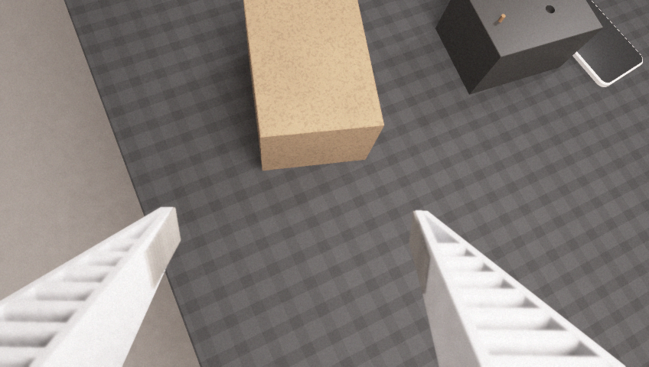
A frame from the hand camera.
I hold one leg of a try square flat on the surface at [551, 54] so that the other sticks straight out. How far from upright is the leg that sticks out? 90 degrees.
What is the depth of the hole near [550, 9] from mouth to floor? 0.7 cm.
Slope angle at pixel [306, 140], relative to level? 90 degrees.
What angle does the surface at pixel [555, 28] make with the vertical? 90 degrees.
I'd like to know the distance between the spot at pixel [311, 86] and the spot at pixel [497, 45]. 19.8 cm.
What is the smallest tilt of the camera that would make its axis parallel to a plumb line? 19 degrees.
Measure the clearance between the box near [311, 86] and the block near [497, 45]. 11.7 cm.
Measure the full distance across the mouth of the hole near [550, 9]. 1.0 cm.
